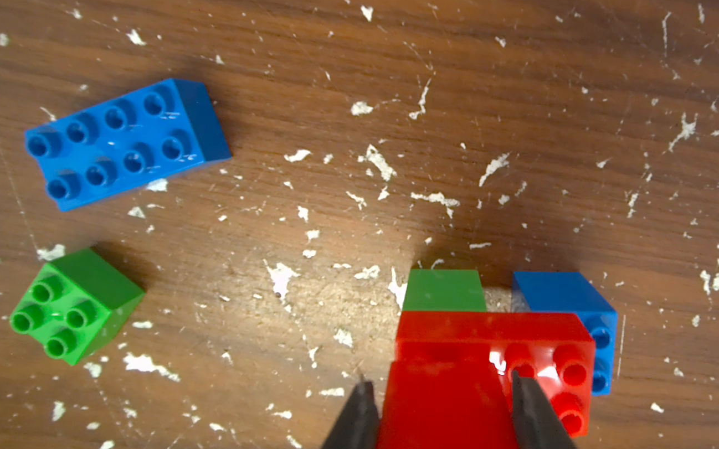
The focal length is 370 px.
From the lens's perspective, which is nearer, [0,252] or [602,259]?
[602,259]

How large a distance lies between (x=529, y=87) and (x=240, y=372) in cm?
18.4

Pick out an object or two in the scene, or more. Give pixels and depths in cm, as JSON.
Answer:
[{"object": "top red brick", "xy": [446, 422], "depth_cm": 8.4}]

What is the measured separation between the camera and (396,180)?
0.164 metres

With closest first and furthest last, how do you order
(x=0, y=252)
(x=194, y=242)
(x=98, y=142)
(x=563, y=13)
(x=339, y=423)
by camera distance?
(x=339, y=423)
(x=563, y=13)
(x=98, y=142)
(x=194, y=242)
(x=0, y=252)

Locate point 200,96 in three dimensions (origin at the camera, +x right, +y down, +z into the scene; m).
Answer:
(-0.063, -0.050, 0.167)

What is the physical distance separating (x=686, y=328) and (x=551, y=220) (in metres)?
0.082

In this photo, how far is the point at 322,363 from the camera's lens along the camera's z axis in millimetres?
192

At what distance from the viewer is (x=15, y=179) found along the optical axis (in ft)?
0.658

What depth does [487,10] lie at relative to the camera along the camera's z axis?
0.140 m

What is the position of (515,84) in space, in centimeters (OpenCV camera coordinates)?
(6.6, -5.5, 14.4)

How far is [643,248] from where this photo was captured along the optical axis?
0.486ft

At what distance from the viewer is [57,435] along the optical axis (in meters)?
0.231

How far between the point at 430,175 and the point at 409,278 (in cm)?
4.3

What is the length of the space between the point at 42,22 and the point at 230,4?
80mm

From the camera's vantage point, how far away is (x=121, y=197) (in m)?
0.193

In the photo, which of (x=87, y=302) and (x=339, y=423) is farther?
(x=87, y=302)

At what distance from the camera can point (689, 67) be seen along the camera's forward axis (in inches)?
5.02
